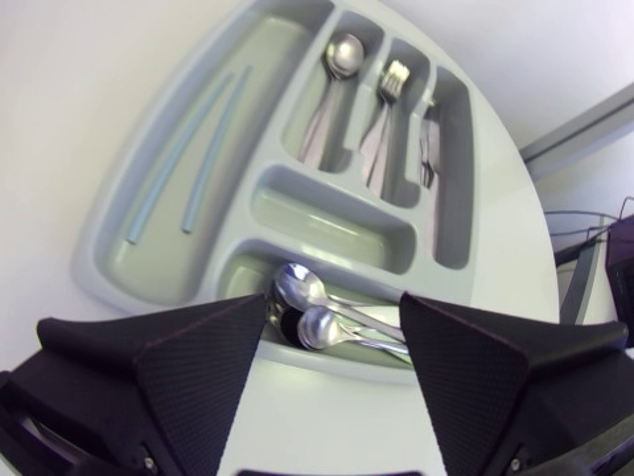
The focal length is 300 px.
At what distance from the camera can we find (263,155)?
0.610 feet

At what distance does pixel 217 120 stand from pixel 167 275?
13.2 cm

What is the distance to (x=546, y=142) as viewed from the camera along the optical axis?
16.11 inches

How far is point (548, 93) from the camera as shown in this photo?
1.609ft

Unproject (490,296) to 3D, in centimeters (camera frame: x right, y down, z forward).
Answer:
(19.6, 7.0, 29.7)

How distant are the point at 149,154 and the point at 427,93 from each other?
275 millimetres

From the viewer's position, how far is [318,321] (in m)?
0.179

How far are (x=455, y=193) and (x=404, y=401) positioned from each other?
0.659ft

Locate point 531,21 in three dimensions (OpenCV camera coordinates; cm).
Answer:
(41.7, -42.3, 35.8)

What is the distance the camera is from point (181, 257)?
0.191 metres

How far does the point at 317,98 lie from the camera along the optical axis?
27.6 centimetres

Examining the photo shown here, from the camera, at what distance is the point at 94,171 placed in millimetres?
178

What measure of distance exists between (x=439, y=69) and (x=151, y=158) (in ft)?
1.067

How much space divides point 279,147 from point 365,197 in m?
0.069

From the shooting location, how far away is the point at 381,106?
0.304 meters

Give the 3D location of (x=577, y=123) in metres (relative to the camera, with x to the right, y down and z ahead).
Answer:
(0.443, -0.191, 0.339)

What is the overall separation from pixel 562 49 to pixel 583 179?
40.4 centimetres

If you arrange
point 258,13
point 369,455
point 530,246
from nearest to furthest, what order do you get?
point 369,455 < point 258,13 < point 530,246

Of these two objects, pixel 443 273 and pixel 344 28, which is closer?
pixel 443 273

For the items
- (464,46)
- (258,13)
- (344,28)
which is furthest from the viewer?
(464,46)

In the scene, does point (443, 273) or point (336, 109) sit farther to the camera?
point (336, 109)

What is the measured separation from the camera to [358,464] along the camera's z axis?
0.191 meters
